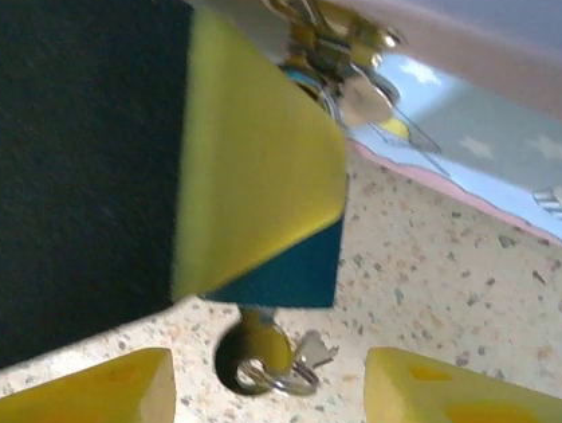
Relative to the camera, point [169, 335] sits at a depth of 16.7 cm.
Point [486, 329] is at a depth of 14.6 cm.
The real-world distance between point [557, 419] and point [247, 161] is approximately 5.1 cm.
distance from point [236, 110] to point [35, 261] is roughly 2.8 cm
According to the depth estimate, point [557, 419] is 6.8 cm from the camera.
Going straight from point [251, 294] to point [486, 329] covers 8.7 cm.
